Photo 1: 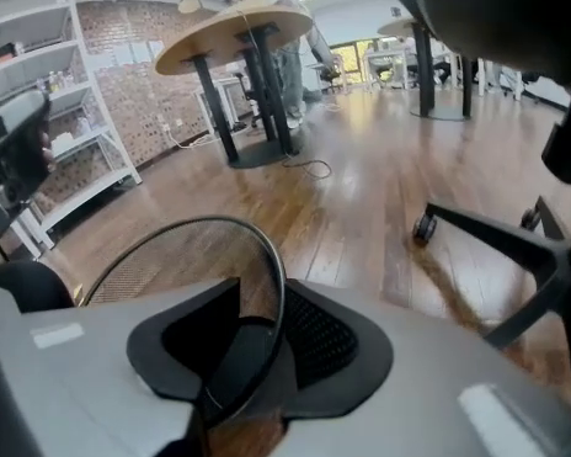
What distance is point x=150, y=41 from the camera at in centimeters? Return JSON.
{"value_cm": 118.4}
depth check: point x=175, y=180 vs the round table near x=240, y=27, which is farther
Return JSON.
{"value": "point x=175, y=180"}
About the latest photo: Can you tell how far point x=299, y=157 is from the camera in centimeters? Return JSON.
{"value_cm": 98.7}
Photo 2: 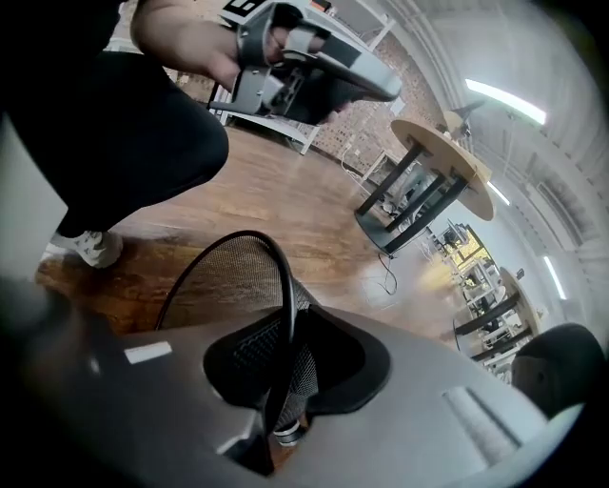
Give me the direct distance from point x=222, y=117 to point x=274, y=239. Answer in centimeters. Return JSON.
{"value_cm": 134.4}
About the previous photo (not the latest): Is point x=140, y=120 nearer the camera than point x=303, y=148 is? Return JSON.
{"value": false}
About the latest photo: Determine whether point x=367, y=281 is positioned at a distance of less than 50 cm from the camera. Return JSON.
{"value": false}
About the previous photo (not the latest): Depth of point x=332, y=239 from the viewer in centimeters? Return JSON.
{"value_cm": 52.2}
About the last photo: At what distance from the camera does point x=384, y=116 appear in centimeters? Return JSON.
{"value_cm": 164.4}
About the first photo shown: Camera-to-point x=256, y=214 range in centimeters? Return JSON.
{"value_cm": 68.3}
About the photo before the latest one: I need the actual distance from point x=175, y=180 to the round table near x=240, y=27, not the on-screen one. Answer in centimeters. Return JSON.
{"value_cm": 104.4}
